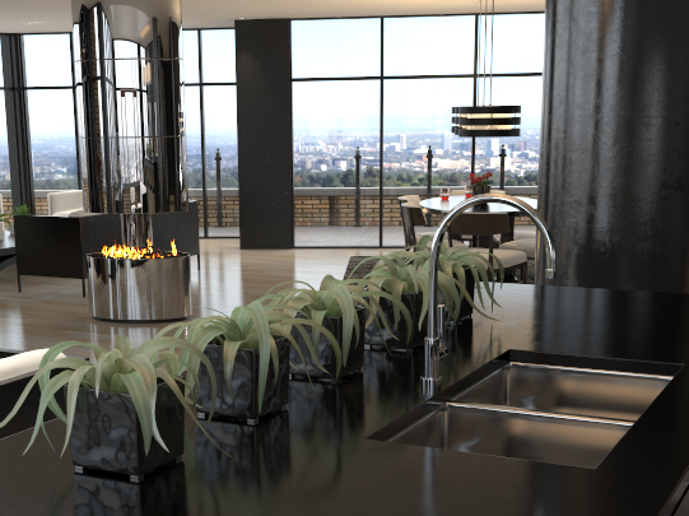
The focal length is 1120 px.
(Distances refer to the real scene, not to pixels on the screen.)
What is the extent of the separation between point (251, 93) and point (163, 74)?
501 cm

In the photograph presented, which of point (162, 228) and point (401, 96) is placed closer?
point (162, 228)

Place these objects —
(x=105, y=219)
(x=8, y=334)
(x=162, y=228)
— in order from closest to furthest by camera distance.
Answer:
(x=8, y=334)
(x=105, y=219)
(x=162, y=228)

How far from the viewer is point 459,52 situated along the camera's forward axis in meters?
13.8

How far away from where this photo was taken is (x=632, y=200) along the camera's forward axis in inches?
187

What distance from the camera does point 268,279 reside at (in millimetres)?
11533

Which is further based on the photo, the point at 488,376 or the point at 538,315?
the point at 538,315

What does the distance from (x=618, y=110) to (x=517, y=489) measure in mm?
3177

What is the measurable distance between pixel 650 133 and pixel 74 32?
18.4ft

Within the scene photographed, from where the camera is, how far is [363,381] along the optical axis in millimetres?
2517

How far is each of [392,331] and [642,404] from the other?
0.63m

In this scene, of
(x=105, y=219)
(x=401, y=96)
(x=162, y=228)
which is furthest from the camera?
(x=401, y=96)

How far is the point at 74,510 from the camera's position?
1.68 m

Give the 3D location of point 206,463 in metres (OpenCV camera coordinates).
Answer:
(-0.24, 0.35, 1.91)

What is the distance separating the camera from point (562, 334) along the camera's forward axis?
3047mm

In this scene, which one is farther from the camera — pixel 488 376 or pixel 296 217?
pixel 296 217

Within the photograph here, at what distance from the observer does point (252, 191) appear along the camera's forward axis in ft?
46.1

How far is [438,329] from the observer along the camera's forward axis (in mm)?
2509

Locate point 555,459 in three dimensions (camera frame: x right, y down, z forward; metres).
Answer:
(0.44, 0.42, 2.36)

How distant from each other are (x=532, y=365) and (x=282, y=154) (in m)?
11.3

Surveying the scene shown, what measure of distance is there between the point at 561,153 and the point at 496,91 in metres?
9.19

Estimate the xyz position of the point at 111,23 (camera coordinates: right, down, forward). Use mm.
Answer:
(-1796, -1785, 8824)

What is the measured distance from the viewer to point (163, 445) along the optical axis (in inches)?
69.5
